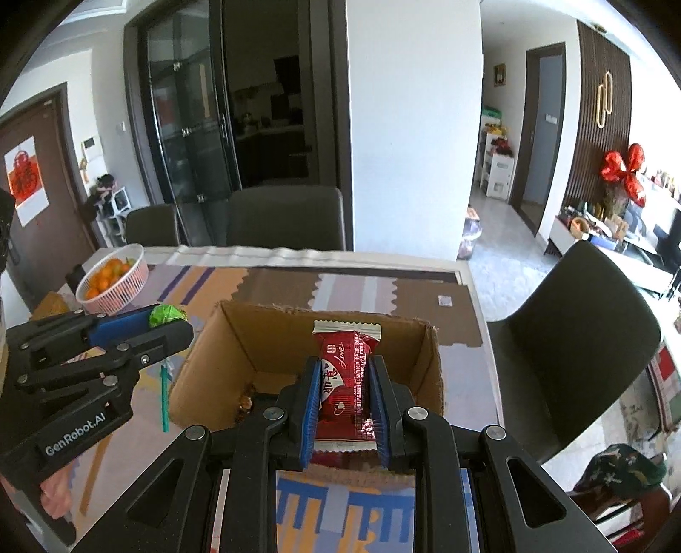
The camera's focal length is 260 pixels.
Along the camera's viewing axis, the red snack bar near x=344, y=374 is 105 millimetres out.
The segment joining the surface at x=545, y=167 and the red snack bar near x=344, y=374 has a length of 3391 millimetres.
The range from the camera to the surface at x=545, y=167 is 2099 millimetres.
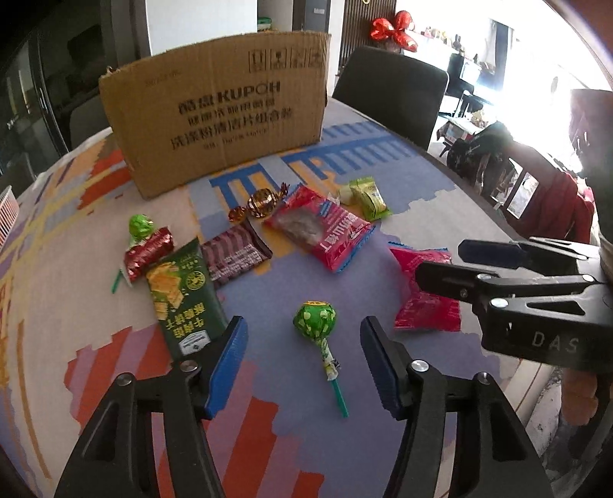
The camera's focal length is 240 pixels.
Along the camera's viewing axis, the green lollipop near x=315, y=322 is 132 millimetres out.
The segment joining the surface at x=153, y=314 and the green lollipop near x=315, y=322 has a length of 120 millimetres.
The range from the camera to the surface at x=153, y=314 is 147 millimetres.
